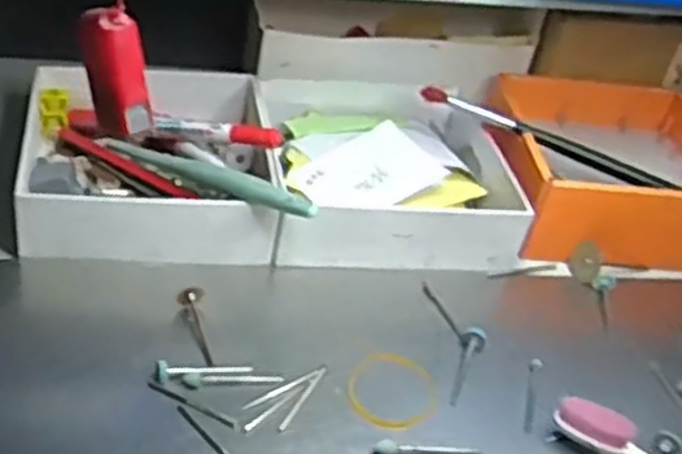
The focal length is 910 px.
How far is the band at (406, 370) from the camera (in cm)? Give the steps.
Opposite edges: (345, 391), (437, 391)
Real span ≈ 4.2 cm
Span in the image = 437 − 345 = 92 px
Distance from the camera = focal length × real span ÷ span in the image = 910 × 4.2 ÷ 92 = 41.5 cm
